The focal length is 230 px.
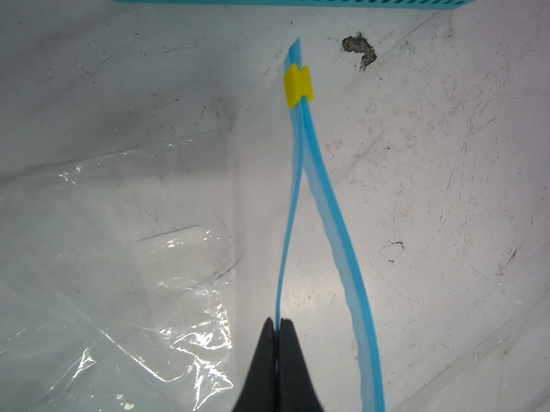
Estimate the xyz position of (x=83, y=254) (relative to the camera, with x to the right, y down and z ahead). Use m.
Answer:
(-0.141, 0.033, 0.174)

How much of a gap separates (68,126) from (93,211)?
57 mm

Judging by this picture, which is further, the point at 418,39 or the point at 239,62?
the point at 418,39

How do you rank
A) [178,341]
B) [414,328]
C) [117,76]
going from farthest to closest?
[414,328]
[178,341]
[117,76]

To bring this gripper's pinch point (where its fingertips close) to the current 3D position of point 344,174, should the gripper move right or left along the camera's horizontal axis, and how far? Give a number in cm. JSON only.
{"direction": "right", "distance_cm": 6.0}

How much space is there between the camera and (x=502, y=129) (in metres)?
0.22

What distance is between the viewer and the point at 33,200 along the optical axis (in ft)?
0.54

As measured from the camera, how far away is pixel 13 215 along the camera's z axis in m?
0.16

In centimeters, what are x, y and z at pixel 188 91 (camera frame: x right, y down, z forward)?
(-6.4, -7.9, 17.1)

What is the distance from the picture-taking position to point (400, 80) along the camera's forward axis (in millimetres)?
197

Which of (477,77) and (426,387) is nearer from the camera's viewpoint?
(477,77)

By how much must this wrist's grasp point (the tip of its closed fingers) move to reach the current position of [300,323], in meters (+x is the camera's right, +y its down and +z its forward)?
(0.023, 0.050, 0.118)

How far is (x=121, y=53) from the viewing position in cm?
16.1

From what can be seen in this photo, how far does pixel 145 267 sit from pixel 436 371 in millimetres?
305

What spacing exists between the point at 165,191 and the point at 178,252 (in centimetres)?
4.6

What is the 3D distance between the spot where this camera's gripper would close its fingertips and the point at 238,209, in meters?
0.11

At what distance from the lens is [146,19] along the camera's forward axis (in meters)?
0.16

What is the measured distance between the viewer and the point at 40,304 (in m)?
0.17

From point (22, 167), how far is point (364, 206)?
258 millimetres

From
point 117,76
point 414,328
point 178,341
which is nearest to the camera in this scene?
point 117,76

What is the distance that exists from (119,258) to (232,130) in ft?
0.41

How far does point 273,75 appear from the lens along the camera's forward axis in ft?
0.59

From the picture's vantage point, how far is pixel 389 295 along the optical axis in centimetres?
22.4

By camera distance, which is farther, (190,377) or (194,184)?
(190,377)

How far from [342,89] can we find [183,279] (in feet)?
0.64

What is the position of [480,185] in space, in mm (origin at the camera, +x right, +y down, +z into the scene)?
(204, -19, 226)

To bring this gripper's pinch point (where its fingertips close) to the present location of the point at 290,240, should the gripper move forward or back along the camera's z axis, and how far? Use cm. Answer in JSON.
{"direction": "forward", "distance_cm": 10.5}
